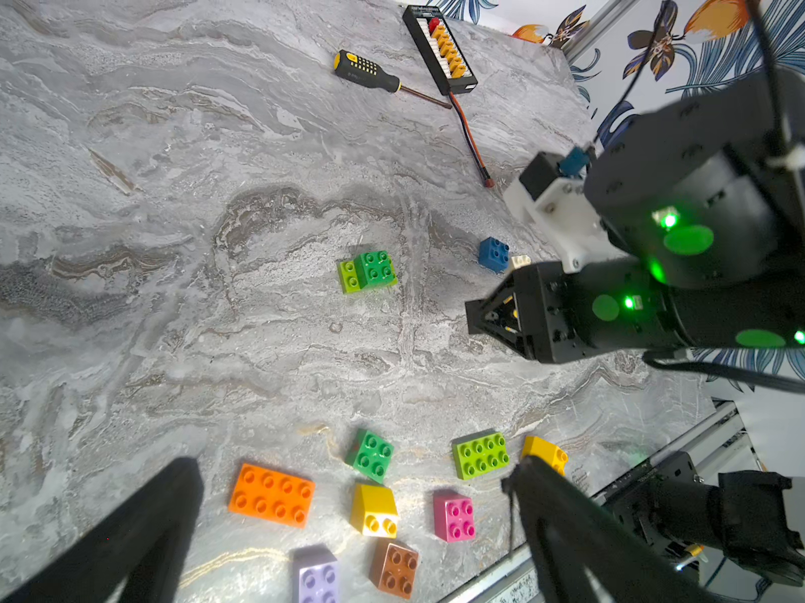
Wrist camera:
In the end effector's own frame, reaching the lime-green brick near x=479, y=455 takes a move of 12.6 cm to the right, 22.1 cm down and 17.8 cm forward.
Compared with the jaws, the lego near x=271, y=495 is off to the left.
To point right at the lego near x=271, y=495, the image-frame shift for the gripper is down.
